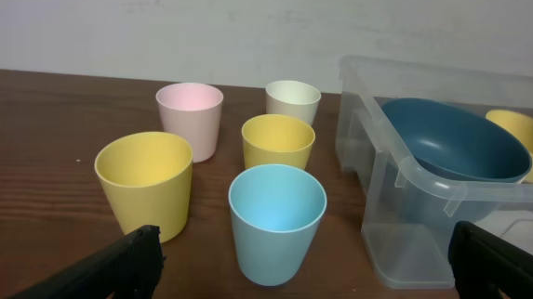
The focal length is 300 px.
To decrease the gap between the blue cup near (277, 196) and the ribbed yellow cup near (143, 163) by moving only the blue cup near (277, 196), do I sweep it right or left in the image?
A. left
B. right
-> A. left
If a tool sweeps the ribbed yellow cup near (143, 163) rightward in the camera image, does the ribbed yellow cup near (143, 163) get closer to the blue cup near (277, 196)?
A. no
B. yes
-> B. yes
